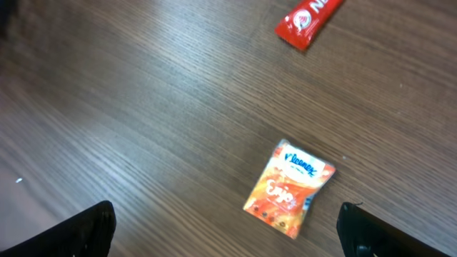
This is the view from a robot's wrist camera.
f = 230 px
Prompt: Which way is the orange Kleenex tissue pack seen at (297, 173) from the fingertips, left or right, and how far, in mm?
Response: right by 60

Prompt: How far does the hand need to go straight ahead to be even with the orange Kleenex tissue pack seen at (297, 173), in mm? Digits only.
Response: 90

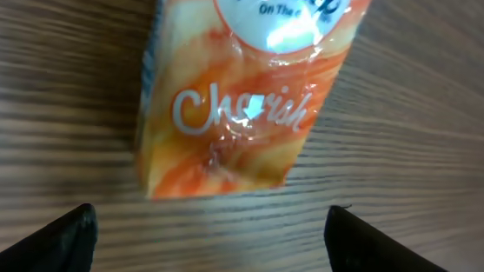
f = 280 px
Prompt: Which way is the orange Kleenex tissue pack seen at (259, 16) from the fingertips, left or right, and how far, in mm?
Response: right by 11

